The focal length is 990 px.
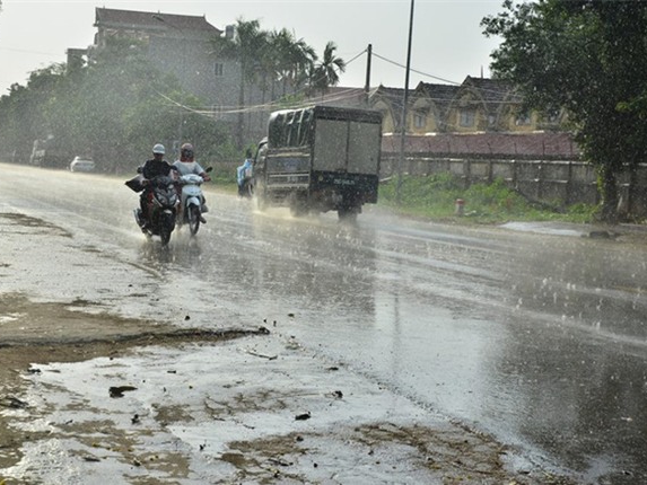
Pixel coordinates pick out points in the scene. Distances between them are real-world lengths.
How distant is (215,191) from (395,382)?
4754 cm

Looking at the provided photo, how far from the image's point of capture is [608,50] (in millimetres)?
28189

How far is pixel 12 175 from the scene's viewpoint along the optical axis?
64183 mm

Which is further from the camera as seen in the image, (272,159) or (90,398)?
(272,159)

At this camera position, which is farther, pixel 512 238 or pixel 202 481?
pixel 512 238

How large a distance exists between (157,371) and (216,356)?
75 centimetres

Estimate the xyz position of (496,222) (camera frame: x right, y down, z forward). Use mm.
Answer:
(5820, -666, 33464)

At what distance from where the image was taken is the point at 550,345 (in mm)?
8926

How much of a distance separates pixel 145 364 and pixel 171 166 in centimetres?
1229

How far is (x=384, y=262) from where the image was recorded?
16573 mm

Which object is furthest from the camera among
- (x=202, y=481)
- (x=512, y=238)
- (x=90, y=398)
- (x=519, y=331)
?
(x=512, y=238)

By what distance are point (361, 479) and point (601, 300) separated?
27.0ft

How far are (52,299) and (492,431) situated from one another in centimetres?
606

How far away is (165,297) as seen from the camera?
1121 cm

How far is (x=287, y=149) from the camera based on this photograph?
103ft

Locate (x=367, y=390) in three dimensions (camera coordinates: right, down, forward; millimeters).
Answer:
(304, 1027, 6859)

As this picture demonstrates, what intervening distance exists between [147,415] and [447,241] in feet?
56.3

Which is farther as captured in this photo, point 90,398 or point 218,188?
point 218,188

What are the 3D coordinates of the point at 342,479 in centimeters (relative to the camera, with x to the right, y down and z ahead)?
(9, 117, 489)

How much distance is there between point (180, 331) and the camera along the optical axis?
888 centimetres

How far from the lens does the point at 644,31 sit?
27008 millimetres

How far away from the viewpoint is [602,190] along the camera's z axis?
3290 cm

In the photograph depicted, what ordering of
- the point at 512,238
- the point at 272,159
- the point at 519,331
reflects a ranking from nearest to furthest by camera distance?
1. the point at 519,331
2. the point at 512,238
3. the point at 272,159
